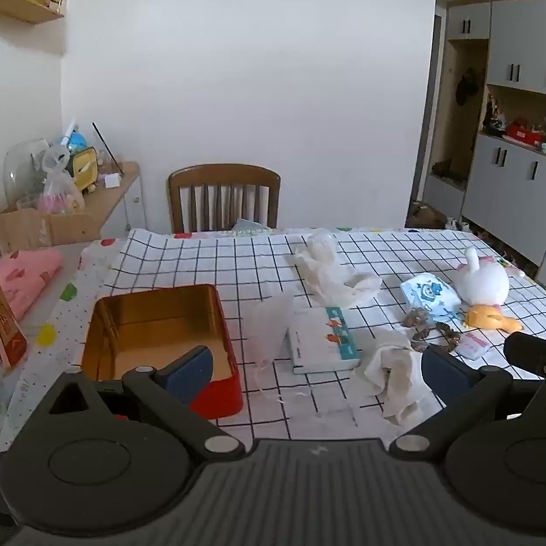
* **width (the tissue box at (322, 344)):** 83 mm
